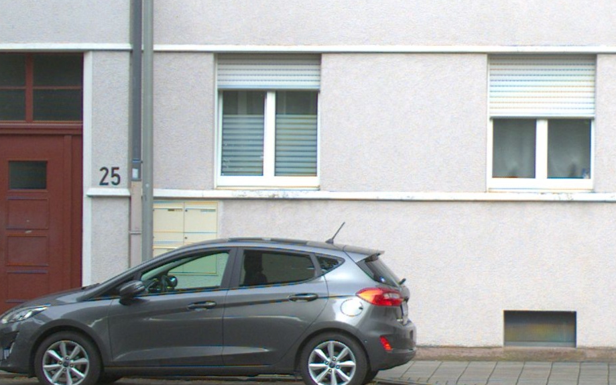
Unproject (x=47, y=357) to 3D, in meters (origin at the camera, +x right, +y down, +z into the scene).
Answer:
(-2.43, 1.53, 21.49)

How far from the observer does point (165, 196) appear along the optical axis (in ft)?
79.1

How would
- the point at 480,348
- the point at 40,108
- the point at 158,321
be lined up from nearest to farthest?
1. the point at 158,321
2. the point at 480,348
3. the point at 40,108

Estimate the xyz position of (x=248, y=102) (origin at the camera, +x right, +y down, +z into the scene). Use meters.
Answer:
(-0.67, -1.00, 26.06)

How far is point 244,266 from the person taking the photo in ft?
70.1

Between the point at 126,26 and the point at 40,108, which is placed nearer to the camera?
the point at 126,26

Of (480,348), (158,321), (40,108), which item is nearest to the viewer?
(158,321)

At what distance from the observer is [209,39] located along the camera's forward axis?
25514 millimetres

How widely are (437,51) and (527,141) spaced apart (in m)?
1.41

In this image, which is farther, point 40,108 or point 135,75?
point 40,108

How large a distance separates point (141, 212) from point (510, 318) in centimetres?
425

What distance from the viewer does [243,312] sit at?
21303mm

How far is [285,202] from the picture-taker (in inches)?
998

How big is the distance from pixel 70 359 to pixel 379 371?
305 cm

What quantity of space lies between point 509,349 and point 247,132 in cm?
382

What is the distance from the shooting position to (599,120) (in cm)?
2521

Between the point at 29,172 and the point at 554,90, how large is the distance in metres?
5.95

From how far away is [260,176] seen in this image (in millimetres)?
25613

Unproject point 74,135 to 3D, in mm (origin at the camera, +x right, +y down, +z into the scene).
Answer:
(-2614, -636, 25866)

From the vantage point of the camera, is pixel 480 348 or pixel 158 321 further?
pixel 480 348

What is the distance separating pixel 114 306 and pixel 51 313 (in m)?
0.66

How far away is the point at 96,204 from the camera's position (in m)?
25.8

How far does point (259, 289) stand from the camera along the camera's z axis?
2133cm
